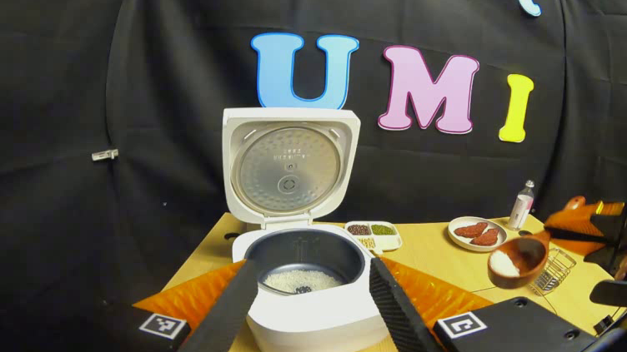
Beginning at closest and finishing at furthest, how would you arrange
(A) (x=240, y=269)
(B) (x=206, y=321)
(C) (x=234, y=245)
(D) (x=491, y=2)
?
1. (B) (x=206, y=321)
2. (A) (x=240, y=269)
3. (C) (x=234, y=245)
4. (D) (x=491, y=2)

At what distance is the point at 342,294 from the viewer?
0.34 metres

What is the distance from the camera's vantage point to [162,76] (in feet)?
2.30

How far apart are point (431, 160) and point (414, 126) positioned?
0.490 feet

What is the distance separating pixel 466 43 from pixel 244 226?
1.00 m

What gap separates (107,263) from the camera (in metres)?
0.70

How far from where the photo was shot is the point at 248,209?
1.580ft

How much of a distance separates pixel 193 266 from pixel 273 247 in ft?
0.78

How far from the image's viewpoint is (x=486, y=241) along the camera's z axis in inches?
25.70

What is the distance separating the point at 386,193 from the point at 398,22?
0.64 m

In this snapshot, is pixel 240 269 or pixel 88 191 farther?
pixel 88 191

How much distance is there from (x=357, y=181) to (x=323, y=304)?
583 mm

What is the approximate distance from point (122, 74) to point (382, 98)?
0.86 metres

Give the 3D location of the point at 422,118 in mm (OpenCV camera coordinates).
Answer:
(353, -201, 789)

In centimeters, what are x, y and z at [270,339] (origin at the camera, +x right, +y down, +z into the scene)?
(-5.2, 24.3, 28.1)

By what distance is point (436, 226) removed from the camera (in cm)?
80.1

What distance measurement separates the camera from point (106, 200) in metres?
0.71

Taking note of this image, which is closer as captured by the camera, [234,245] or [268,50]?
[234,245]

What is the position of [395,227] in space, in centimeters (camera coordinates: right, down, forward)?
(25.7, 19.0, 80.3)

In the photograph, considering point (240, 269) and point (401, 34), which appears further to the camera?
point (401, 34)

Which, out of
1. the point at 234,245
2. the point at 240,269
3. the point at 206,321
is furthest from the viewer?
the point at 234,245

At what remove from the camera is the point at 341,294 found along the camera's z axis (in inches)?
13.23

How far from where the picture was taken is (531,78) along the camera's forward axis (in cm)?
73.6
